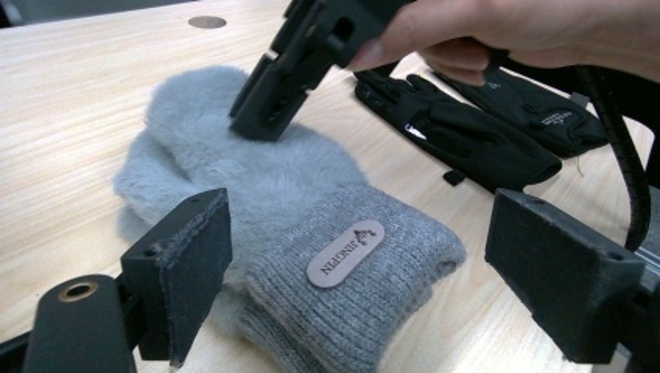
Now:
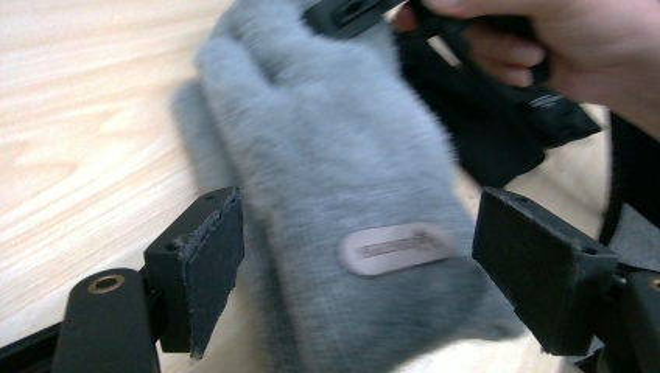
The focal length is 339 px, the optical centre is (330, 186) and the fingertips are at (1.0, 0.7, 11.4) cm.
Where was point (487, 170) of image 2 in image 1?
[501, 183]
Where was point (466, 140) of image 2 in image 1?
[478, 160]
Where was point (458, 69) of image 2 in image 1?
[466, 105]
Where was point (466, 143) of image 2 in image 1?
[478, 163]
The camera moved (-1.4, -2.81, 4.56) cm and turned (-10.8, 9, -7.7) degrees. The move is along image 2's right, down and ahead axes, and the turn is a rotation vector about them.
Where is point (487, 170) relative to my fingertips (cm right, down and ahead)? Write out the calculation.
Same point in image 1: (501, 183)
Lens distortion: small
Corrected for the turn = (501, 183) rotated by (10.8, -9, 7.7) degrees = (443, 139)
Shift in x = 443 − 487 = -44 px
Pixels from centre = 443 − 330 = 113 px
Depth = (focal length × move right − pixels from centre × move ahead) ÷ shift = (339 × (-1.4) − 113 × 4.56) ÷ (-44) = (-474.6 − 515.28) ÷ (-44) = -989.88 ÷ (-44) = 22.5 cm
Right of the camera = (x − centre x) × depth ÷ focal length = (487 − 330) × 22.5 ÷ 339 = 10.4 cm
Down from the camera = (y − centre y) × depth ÷ focal length = (170 − 186) × 22.5 ÷ 339 = -1.1 cm
From the fingertips = (right, down, depth) − fingertips = (10.4, -1.1, 22.5) − (1.0, 0.7, 11.4) = (9.4, -1.8, 11.1) cm
Between the fingers? no
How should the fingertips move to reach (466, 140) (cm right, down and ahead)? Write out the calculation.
Same point in image 1: (478, 160)
Lens distortion: small
Corrected for the turn = (478, 160) rotated by (10.8, -9, 7.7) degrees = (427, 114)
Shift in x = 427 − 466 = -39 px
Pixels from centre = 427 − 330 = 97 px
Depth = (focal length × move right − pixels from centre × move ahead) ÷ shift = (339 × (-1.4) − 97 × 4.56) ÷ (-39) = (-474.6 − 442.32) ÷ (-39) = -916.92 ÷ (-39) = 23.5 cm
Right of the camera = (x − centre x) × depth ÷ focal length = (466 − 330) × 23.5 ÷ 339 = 9.4 cm
Down from the camera = (y − centre y) × depth ÷ focal length = (140 − 186) × 23.5 ÷ 339 = -3.2 cm
From the fingertips = (right, down, depth) − fingertips = (9.4, -3.2, 23.5) − (1.0, 0.7, 11.4) = (8.4, -3.9, 12.1) cm
Between the fingers? no
